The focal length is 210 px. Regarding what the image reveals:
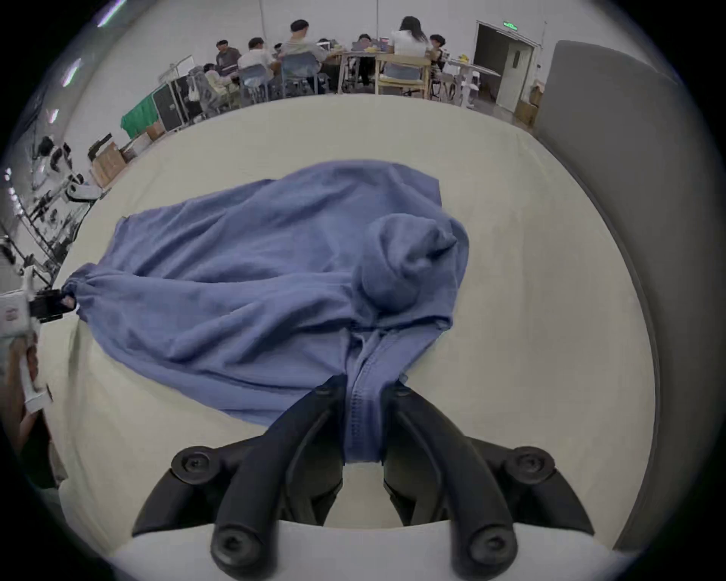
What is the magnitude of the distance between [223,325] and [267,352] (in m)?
0.04

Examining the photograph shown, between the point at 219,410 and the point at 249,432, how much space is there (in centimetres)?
3.4

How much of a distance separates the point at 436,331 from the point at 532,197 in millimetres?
336

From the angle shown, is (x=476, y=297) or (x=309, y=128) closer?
(x=476, y=297)

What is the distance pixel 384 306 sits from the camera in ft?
0.54

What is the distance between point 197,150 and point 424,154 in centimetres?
61.1

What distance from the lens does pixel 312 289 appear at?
0.511 feet

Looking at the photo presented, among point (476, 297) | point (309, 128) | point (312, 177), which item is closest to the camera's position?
point (476, 297)

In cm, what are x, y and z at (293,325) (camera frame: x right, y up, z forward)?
(-5.0, -2.4, 14.9)

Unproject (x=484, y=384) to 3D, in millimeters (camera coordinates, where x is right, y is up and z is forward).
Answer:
(103, -79, 153)

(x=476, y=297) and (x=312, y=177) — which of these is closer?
(x=476, y=297)

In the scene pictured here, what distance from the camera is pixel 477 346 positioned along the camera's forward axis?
16.9cm

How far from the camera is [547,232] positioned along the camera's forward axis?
0.794 feet

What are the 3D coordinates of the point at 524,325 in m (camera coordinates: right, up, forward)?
(0.163, -0.034, 0.177)

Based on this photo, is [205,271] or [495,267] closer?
[205,271]

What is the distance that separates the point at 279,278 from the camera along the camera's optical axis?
160 millimetres

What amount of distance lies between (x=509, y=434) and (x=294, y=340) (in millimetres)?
199

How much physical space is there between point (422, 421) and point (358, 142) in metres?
0.42

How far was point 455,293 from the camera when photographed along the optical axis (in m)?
0.18

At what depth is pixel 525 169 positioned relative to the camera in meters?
0.34

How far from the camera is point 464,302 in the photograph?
0.617 ft

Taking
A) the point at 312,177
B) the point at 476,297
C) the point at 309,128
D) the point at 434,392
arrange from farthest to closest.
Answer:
the point at 309,128 → the point at 312,177 → the point at 476,297 → the point at 434,392

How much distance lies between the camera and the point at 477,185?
0.923 feet
